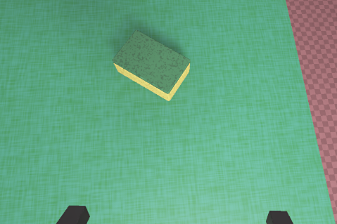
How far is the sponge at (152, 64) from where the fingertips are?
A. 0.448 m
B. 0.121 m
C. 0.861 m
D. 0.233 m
D.
